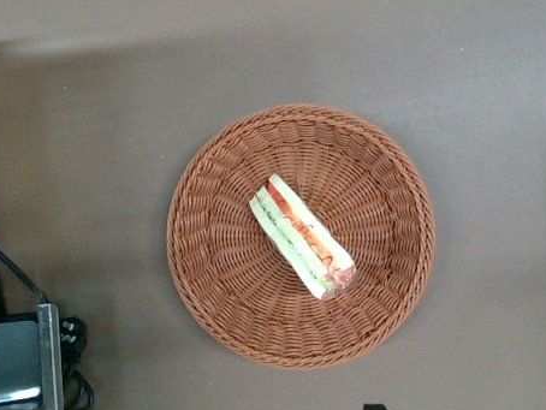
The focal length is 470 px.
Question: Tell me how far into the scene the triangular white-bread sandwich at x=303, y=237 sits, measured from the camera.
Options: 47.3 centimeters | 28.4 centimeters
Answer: 47.3 centimeters

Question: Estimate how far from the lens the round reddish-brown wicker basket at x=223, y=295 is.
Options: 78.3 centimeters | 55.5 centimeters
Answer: 55.5 centimeters

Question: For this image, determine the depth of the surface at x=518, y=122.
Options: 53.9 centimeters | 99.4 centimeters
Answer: 53.9 centimeters

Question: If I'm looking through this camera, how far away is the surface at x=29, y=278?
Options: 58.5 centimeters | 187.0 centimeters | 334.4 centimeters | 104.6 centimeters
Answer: 58.5 centimeters

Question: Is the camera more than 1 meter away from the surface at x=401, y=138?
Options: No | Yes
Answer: No

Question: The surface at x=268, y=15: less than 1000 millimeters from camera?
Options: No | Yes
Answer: Yes

